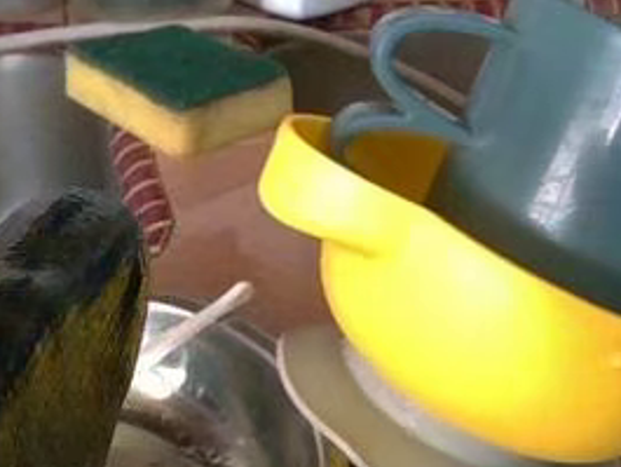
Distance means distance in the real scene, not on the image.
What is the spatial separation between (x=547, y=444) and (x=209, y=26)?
0.392 m

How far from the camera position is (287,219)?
0.215 metres

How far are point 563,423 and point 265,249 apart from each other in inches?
6.42

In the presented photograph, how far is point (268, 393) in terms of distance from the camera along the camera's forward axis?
0.249 metres

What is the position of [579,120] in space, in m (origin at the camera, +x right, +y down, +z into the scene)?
(0.059, -0.025, 0.204)

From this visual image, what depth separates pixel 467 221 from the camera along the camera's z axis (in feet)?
0.733

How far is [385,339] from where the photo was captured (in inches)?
8.48

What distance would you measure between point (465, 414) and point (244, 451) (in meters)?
0.065

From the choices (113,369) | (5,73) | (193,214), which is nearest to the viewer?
(113,369)

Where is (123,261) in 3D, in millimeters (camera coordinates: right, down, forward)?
(-18, 3, 94)

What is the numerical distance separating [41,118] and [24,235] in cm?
49.3

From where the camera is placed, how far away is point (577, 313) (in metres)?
0.193

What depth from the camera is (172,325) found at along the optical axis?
267 millimetres

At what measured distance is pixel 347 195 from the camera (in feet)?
0.677

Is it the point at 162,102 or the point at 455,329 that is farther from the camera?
the point at 162,102

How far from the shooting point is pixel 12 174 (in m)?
0.585

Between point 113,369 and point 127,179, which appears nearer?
point 113,369

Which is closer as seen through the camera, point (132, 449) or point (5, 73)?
point (132, 449)

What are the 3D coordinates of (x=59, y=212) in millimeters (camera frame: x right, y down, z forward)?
(-24, -2, 95)

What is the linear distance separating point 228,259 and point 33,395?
0.270 meters

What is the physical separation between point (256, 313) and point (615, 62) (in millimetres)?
155

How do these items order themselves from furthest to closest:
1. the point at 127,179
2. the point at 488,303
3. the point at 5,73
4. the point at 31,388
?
the point at 5,73
the point at 127,179
the point at 488,303
the point at 31,388

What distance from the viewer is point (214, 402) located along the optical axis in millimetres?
256
